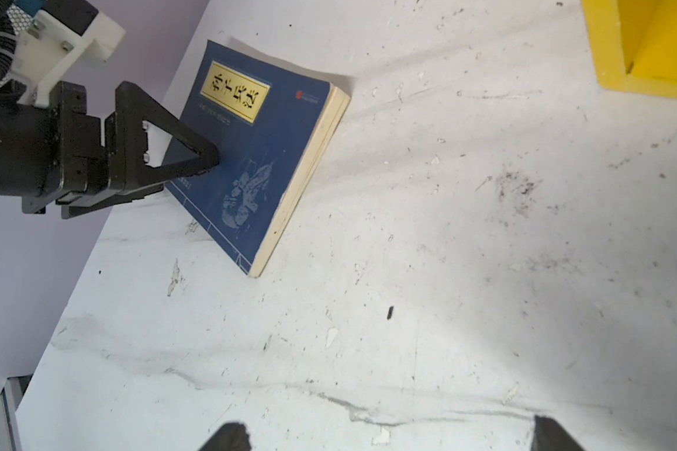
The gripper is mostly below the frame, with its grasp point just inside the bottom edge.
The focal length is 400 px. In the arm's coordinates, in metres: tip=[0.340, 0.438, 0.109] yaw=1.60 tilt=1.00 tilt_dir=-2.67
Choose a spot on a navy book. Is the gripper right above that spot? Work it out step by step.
Navy book: at (267, 113)
Spot straight below the gripper: (499, 418)
Error right in the image ≈ -0.142 m
Error up in the image ≈ 0.186 m
Image right, in the arm's axes = (cos(yaw), sin(yaw)) = (cos(1.60), sin(1.60)) = (-0.029, 1.000)
Image up, in the arm's axes = (-sin(yaw), cos(yaw)) = (-1.000, -0.029)
Move = error right × image right + error up × image up = -0.142 × (-0.029, 1.000) + 0.186 × (-1.000, -0.029) = (-0.182, -0.147) m
Target = tip + move = (0.340, 0.438) + (-0.182, -0.147) = (0.158, 0.291) m
Length of the move = √((-0.182)² + (-0.147)²) = 0.234 m
Lined up (within 0.02 m)? 0.234 ≥ 0.02, so no
